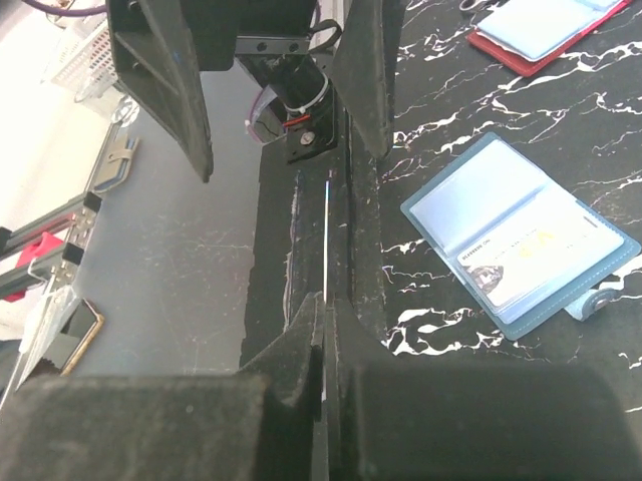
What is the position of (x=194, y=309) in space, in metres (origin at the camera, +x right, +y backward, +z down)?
(-0.145, -0.501, 0.079)

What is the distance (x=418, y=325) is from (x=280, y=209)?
0.743 feet

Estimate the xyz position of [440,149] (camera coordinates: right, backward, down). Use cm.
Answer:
(11.5, -41.3, -8.7)

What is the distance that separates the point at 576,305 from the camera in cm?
28.0

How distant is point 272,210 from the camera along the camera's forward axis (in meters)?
0.508

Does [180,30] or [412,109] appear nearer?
[180,30]

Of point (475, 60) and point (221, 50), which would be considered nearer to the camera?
point (221, 50)

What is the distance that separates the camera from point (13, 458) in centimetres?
3.0

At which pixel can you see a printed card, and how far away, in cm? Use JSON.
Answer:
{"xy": [509, 263], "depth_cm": 31.2}

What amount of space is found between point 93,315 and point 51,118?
2.219m

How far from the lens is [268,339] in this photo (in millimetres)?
416

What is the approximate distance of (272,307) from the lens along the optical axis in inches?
17.07

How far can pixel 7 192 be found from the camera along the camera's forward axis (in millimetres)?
2056

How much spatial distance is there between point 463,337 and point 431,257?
0.075 metres

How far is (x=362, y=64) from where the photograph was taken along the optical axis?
22.9 cm

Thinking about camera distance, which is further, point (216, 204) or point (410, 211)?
point (216, 204)

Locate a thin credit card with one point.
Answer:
(325,235)

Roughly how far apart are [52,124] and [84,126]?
0.167 metres

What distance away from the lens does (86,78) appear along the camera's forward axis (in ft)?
2.952

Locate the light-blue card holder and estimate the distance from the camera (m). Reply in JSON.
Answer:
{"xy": [519, 235], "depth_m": 0.317}
